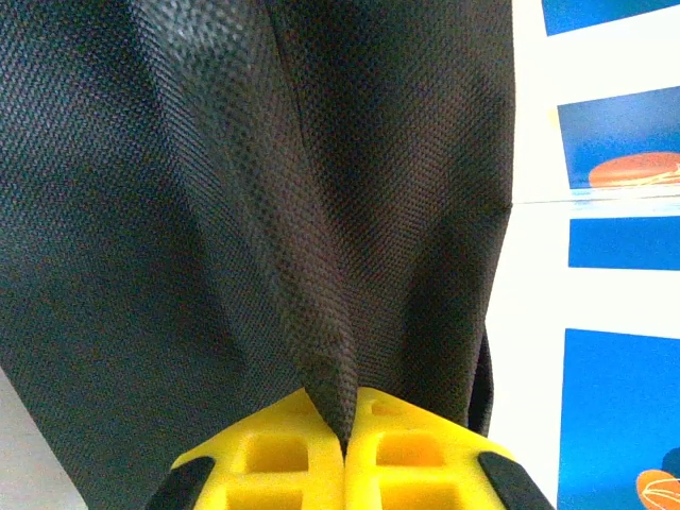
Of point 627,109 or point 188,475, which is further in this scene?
point 627,109

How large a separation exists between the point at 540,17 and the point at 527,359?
0.547 m

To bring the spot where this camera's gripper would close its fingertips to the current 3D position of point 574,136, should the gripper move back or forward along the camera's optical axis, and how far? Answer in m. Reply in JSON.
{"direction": "forward", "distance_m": 0.526}

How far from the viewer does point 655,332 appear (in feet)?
2.184

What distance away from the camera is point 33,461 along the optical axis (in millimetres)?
158

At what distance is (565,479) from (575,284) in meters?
0.323

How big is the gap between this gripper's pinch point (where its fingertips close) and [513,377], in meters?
0.744

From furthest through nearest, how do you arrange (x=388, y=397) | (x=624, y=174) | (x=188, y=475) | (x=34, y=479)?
(x=624, y=174)
(x=34, y=479)
(x=388, y=397)
(x=188, y=475)

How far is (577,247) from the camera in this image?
2.499 ft

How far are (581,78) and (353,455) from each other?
1.942 feet

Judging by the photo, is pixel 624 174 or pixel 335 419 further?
pixel 624 174

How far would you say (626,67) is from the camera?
48.6 centimetres

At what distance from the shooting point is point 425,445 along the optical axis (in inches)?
2.79

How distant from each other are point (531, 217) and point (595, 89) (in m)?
0.328

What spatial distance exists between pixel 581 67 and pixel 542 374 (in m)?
0.494

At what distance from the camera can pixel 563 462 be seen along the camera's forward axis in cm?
66.8

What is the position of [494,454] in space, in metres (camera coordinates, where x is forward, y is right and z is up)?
(0.063, 0.023, -0.030)

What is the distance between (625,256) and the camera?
2.358 feet

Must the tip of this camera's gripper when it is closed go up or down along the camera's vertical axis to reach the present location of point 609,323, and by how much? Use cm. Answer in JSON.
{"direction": "down", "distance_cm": 8.2}

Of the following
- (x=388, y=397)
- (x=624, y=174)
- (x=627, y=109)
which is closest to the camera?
(x=388, y=397)

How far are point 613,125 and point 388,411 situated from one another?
664 millimetres

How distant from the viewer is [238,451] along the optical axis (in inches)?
2.57

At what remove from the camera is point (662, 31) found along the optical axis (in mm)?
435

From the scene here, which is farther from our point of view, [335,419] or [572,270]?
[572,270]

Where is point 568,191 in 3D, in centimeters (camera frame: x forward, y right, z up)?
(76.7, 42.2, 11.6)

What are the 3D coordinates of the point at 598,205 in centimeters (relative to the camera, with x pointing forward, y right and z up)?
(76.1, 47.4, 9.0)

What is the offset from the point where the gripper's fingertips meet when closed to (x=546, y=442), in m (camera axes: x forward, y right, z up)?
(0.595, 0.341, -0.278)
